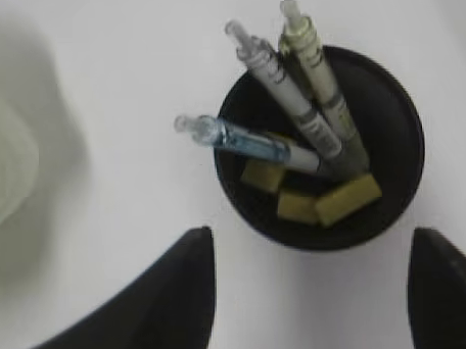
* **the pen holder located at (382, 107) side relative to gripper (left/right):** right
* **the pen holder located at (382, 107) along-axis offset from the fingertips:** 0.107 m
